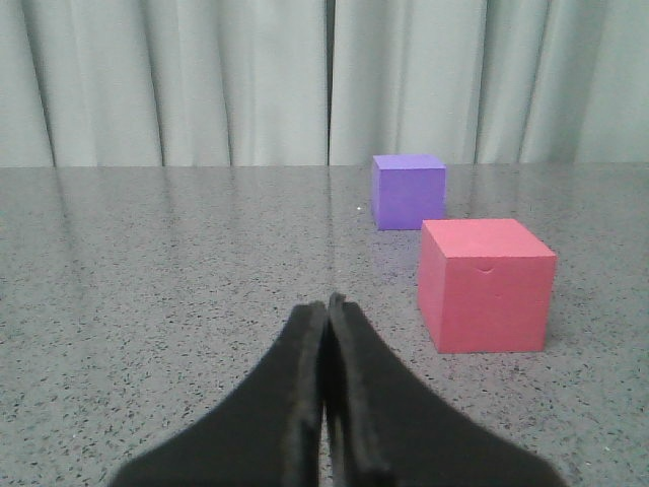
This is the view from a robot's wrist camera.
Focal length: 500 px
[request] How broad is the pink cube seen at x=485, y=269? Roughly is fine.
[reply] 8 centimetres
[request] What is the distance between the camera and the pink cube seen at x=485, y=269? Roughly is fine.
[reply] 27 centimetres
